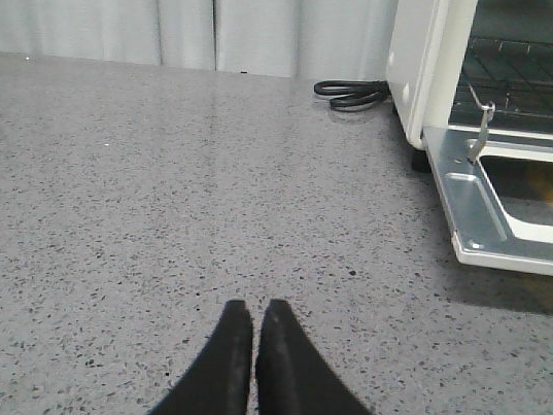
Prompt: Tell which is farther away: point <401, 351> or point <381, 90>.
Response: point <381, 90>

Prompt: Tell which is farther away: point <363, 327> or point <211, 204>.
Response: point <211, 204>

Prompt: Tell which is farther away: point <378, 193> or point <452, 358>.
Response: point <378, 193>

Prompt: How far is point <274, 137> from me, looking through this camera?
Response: about 0.464 m

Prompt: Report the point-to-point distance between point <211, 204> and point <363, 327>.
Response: about 0.142 m

